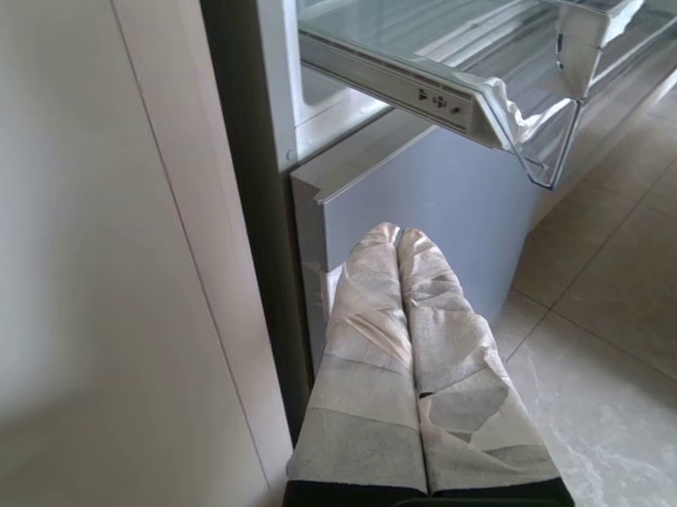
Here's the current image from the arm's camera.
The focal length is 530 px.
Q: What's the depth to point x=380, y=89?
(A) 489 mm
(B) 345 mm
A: (A)
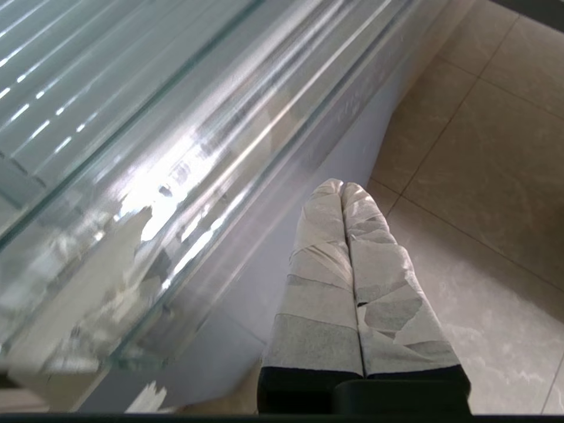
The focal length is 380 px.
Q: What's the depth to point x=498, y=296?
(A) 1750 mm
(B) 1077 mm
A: (B)
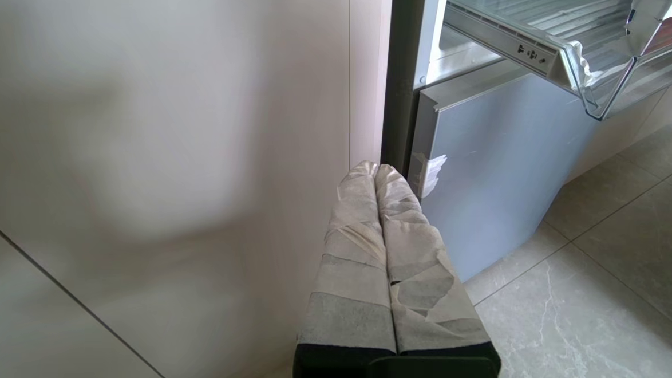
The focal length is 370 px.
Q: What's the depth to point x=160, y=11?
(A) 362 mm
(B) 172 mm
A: (A)
